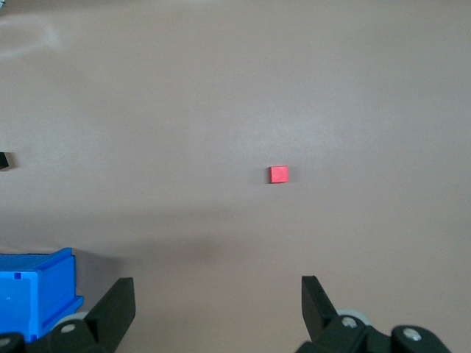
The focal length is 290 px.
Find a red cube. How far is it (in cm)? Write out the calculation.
Position in the image: (278, 174)
Endpoints: (269, 175), (288, 173)
Size in the image = sqrt((288 - 269)^2 + (175 - 173)^2) = 19 px
Actual size ≈ 4.1 cm
Depth = focal length * actual size / size in the image = 290 * 4.1 / 19 = 62.6 cm
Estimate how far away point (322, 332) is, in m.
0.104
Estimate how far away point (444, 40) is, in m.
0.613
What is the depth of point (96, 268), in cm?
66.5
